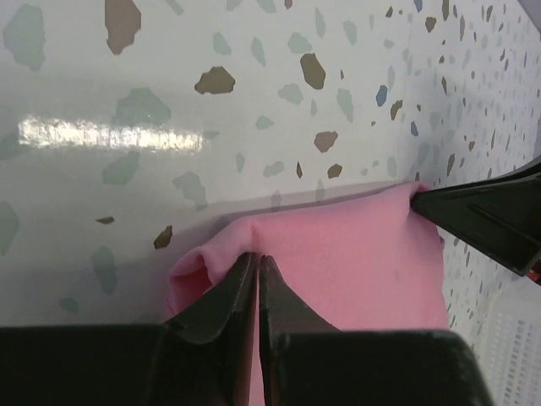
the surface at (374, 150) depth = 8.9 in
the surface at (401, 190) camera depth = 9.5 in
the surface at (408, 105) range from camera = 9.8 in
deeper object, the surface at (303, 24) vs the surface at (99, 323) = the surface at (303, 24)
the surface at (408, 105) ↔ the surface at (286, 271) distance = 6.7 in
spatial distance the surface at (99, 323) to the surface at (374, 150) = 7.4 in
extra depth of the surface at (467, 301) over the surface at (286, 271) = 11.0 in
